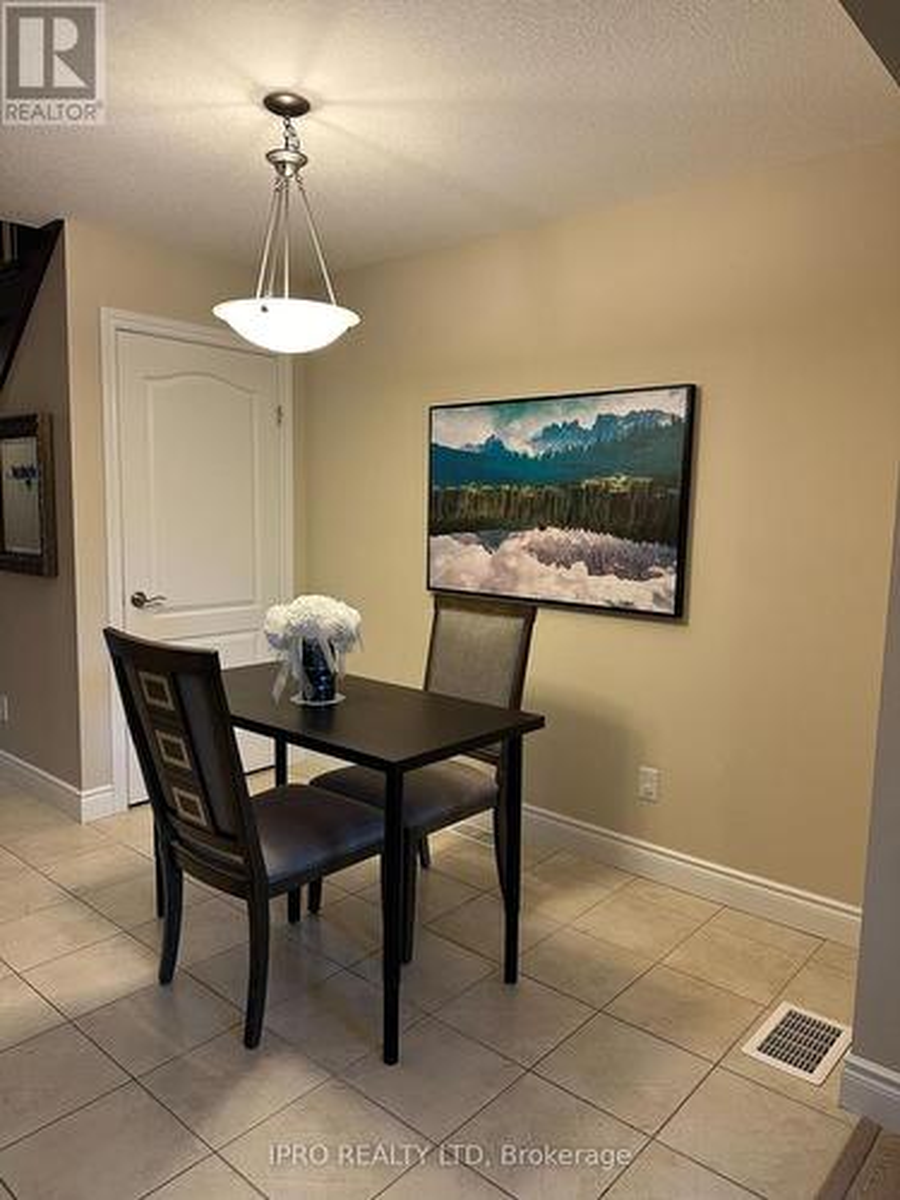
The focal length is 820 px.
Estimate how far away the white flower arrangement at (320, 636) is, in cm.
243.9
